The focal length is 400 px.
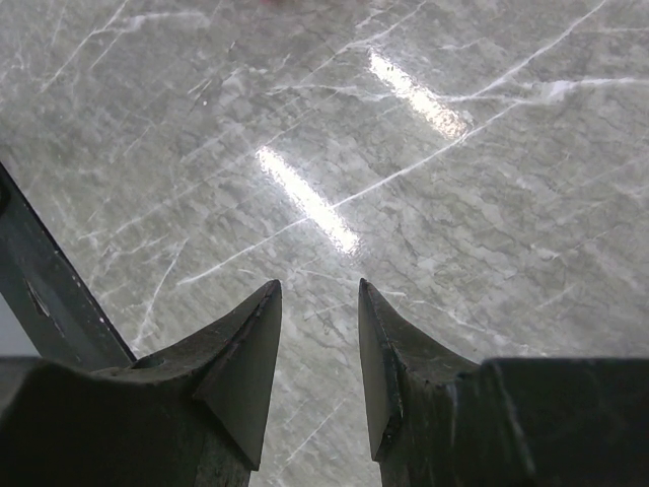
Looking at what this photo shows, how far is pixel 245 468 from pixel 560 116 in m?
0.263

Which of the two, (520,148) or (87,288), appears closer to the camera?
(520,148)

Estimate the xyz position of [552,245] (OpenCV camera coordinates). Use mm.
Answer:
(142, 2, 257)

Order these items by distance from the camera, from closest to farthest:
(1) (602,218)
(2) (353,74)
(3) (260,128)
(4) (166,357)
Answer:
1. (4) (166,357)
2. (1) (602,218)
3. (2) (353,74)
4. (3) (260,128)

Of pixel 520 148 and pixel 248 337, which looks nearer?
pixel 248 337

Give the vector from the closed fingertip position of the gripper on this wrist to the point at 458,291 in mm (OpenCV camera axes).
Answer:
(95, 17, 133)

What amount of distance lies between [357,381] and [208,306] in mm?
157

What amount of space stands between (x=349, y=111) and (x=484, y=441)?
0.970 feet

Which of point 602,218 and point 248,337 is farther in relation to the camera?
point 602,218

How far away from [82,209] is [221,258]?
0.199 metres

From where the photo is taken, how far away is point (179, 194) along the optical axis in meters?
0.381

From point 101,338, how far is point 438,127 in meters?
0.412

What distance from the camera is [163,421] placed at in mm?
52

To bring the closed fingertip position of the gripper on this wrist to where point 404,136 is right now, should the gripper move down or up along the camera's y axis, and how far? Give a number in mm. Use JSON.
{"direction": "up", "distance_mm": 95}

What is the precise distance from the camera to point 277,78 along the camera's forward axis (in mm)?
331

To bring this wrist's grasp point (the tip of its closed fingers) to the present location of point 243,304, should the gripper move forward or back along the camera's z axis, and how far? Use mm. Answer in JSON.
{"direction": "back", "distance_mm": 32}

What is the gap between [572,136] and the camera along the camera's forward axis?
0.248m

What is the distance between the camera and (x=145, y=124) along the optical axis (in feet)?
1.292

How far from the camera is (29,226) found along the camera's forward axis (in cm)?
48.1

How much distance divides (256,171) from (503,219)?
20.2 centimetres

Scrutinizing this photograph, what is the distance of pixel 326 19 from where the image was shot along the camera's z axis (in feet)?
1.016

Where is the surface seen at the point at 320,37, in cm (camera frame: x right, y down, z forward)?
(-0.9, -16.1, 31.2)

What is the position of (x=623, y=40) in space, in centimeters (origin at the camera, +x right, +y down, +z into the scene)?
(17.3, -11.9, 23.5)

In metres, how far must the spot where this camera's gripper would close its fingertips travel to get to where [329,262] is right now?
0.173

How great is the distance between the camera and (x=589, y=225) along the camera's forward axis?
247mm

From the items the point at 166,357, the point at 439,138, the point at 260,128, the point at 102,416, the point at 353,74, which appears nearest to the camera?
the point at 102,416

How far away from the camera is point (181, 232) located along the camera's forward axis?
384 mm
